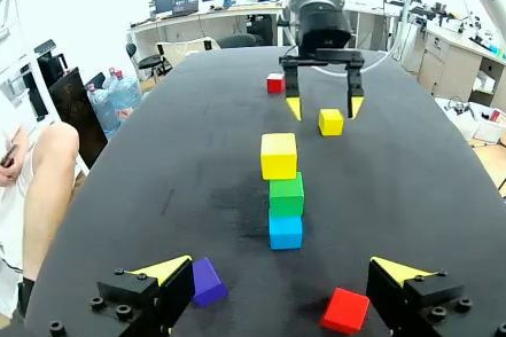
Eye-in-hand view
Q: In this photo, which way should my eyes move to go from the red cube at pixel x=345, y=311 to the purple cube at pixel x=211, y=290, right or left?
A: left
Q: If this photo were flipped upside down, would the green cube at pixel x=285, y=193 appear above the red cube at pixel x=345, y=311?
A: no
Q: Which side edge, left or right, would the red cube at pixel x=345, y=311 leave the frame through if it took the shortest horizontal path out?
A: right
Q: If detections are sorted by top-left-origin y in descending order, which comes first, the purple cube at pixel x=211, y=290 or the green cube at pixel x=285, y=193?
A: the purple cube
